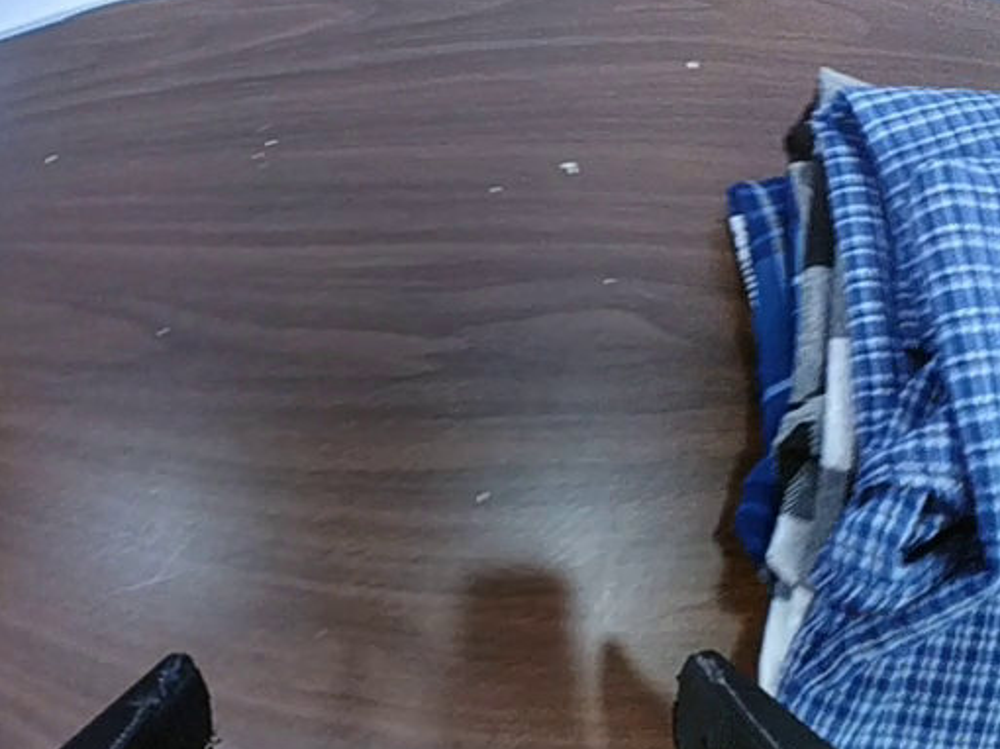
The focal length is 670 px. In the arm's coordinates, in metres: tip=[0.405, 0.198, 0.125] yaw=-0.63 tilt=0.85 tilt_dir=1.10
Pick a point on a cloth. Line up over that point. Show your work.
Cloth: at (763, 220)
Spot straight below the gripper: (507, 661)
Gap right in the picture ≈ 0.101 m
Gap up in the picture ≈ 0.137 m
Picture right, in the arm's axes = (cos(yaw), sin(yaw)) = (cos(-0.63), sin(-0.63)) = (0.808, -0.589)
Picture up, in the arm's axes = (-sin(yaw), cos(yaw)) = (0.589, 0.808)
Move = gap right × picture right + gap up × picture up = 0.101 × (0.808, -0.589) + 0.137 × (0.589, 0.808) = (0.162, 0.051) m
New position = tip + move = (0.405, 0.198) + (0.162, 0.051) = (0.567, 0.249) m
Distance to move = √(0.162² + 0.051²) = 0.170 m
Lined up to begin with (within 0.02 m)? 0.170 ≥ 0.02, so no
